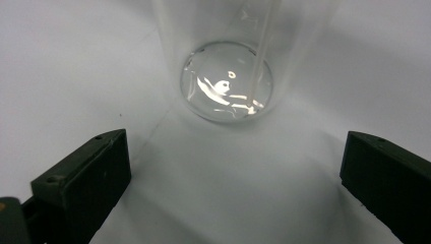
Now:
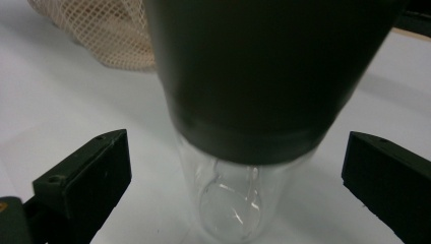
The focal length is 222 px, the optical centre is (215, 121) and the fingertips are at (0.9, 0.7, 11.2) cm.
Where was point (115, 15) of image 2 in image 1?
out of view
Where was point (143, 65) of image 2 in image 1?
out of view
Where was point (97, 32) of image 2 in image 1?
out of view
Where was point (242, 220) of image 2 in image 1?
[245, 95]
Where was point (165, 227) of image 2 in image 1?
[130, 111]
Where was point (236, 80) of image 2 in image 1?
out of view
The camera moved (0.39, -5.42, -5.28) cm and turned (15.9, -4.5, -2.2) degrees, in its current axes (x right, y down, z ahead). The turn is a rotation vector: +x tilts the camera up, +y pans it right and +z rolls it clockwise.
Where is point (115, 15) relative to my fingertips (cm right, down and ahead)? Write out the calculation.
Same point in image 1: out of view, so can't triangulate
Depth ~ 24.4 cm
Right of the camera ~ -11.1 cm
Down from the camera ~ -11.8 cm
Offset = (right, down, depth) - fingertips = (-11.1, -11.8, 24.4) - (0.9, 0.7, 11.2) = (-12.0, -12.5, 13.2) cm
Between the fingers? no
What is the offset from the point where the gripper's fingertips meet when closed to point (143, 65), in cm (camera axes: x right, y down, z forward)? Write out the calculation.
Same point in image 1: out of view, so can't triangulate
Depth ~ 26.8 cm
Right of the camera = (x - centre x) * depth / focal length = (143 - 215) * 26.8 / 222 = -8.7 cm
Down from the camera = (y - centre y) * depth / focal length = (65 - 121) * 26.8 / 222 = -6.8 cm
Offset = (right, down, depth) - fingertips = (-8.7, -6.8, 26.8) - (0.9, 0.7, 11.2) = (-9.6, -7.5, 15.6) cm
Between the fingers? no
